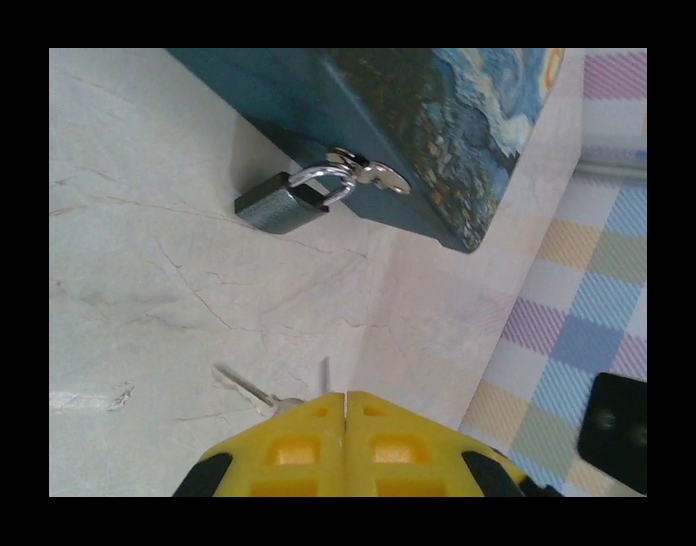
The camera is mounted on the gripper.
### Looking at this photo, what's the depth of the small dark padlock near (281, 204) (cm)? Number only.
15.1

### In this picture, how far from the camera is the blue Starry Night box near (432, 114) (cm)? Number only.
12.2

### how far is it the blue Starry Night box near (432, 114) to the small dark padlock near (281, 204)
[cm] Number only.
6.7

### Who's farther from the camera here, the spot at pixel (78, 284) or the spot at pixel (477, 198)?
spot at pixel (477, 198)

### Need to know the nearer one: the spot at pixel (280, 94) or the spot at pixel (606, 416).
spot at pixel (280, 94)

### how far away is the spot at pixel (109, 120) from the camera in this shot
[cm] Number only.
11.7

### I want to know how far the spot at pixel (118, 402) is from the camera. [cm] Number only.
14.9

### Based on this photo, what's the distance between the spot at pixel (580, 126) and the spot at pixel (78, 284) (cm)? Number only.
73.4

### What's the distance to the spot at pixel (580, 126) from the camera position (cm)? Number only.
61.0

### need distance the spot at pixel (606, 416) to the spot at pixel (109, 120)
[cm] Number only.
22.1

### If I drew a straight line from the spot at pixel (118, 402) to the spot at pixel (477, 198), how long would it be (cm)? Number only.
18.1

